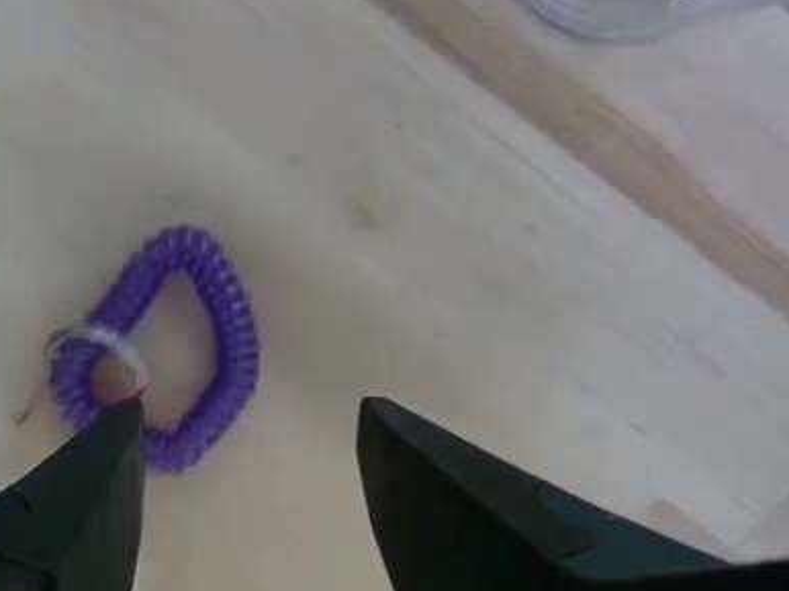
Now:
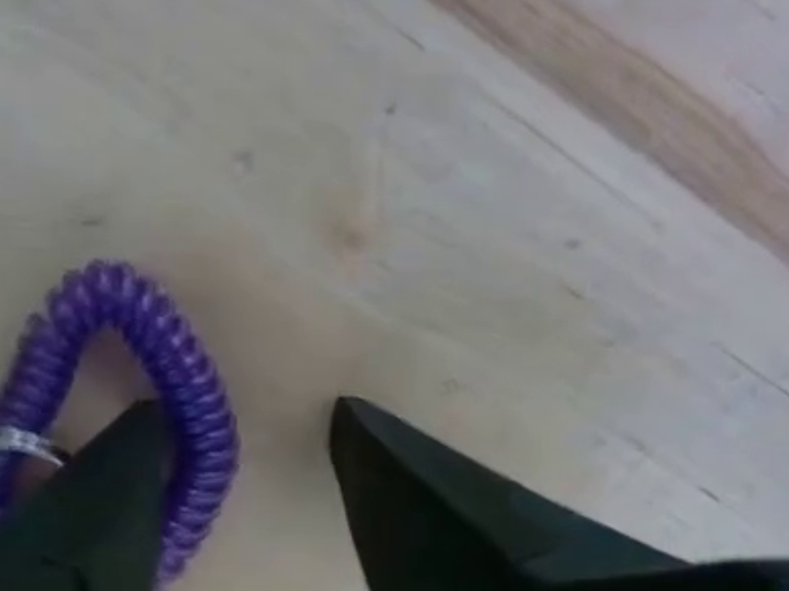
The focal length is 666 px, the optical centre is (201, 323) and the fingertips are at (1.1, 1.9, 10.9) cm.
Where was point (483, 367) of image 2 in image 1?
[464, 320]
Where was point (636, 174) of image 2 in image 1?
[582, 179]
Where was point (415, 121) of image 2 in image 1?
[417, 136]
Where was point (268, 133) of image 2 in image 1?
[307, 142]
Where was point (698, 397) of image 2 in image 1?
[630, 352]
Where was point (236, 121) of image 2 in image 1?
[283, 132]
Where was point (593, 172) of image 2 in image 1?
[550, 177]
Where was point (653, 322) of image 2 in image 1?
[593, 291]
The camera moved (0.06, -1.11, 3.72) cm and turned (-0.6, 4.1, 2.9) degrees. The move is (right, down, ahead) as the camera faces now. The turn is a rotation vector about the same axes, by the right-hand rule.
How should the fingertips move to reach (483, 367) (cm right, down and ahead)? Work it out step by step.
In image 1: (464, 320)
Lens distortion: small
With the camera's turn undone = (464, 320) rotated by (0.6, -4.1, -2.9) degrees = (410, 301)
Parallax in x = 410 - 483 = -73 px
Pixels from centre = 410 - 201 = 209 px
Depth = (focal length * move right - pixels from centre * move ahead) / parallax = (666 * 0.06 - 209 * 3.72) / (-73) = (39.96 - 777.48) / (-73) = -737.52 / (-73) = 10.1 cm
Right of the camera = (x - centre x) * depth / focal length = (483 - 201) * 10.1 / 666 = 4.3 cm
Down from the camera = (y - centre y) * depth / focal length = (367 - 323) * 10.1 / 666 = 0.7 cm
Offset = (right, down, depth) - fingertips = (4.3, 0.7, 10.1) - (1.1, 1.9, 10.9) = (3.2, -1.2, -0.8) cm
Would closing now pinch that exact spot? maybe
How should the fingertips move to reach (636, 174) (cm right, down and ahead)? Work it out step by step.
In image 1: (582, 179)
Lens distortion: small
With the camera's turn undone = (582, 179) rotated by (0.6, -4.1, -2.9) degrees = (514, 160)
Parallax in x = 514 - 636 = -122 px
Pixels from centre = 514 - 201 = 313 px
Depth = (focal length * move right - pixels from centre * move ahead) / parallax = (666 * 0.06 - 313 * 3.72) / (-122) = (39.96 - 1164.36) / (-122) = -1124.4 / (-122) = 9.2 cm
Right of the camera = (x - centre x) * depth / focal length = (636 - 201) * 9.2 / 666 = 6.0 cm
Down from the camera = (y - centre y) * depth / focal length = (174 - 323) * 9.2 / 666 = -2.1 cm
Offset = (right, down, depth) - fingertips = (6.0, -2.1, 9.2) - (1.1, 1.9, 10.9) = (4.9, -4.0, -1.7) cm
Would closing now pinch that exact spot? no
